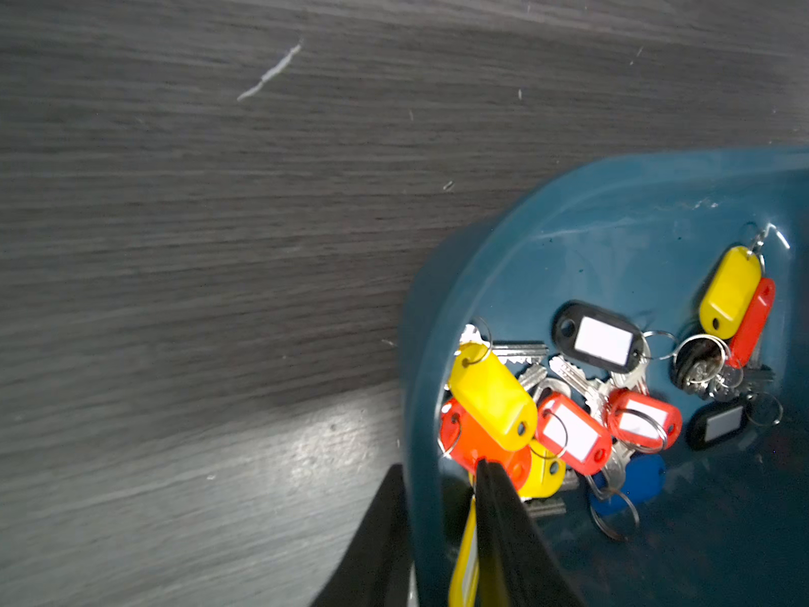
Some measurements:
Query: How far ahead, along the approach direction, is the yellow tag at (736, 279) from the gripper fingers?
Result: 8.0 cm ahead.
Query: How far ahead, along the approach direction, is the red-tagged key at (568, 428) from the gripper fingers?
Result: 3.2 cm ahead.
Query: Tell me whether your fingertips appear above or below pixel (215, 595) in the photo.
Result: The fingertips appear above pixel (215, 595) in the photo.
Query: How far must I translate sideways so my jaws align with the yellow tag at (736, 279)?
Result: 13.9 cm to the right.
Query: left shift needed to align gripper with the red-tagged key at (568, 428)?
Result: no
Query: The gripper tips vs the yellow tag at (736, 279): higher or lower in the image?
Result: The gripper tips are lower in the image.
